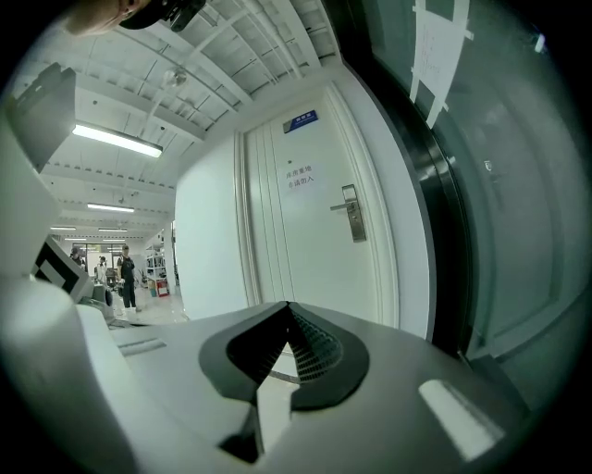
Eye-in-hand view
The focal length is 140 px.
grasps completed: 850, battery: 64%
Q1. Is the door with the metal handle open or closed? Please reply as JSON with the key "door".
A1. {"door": "closed"}

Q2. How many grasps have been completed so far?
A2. So far, 850 grasps have been completed.

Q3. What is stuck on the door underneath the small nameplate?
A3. A sheet of paper with writing on it is stuck on the door below the nameplate.

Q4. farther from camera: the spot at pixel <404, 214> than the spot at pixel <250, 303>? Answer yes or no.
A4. no

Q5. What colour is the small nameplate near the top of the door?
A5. The nameplate is blue.

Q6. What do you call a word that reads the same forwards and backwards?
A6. A word that reads the same both ways is called a palindrome.

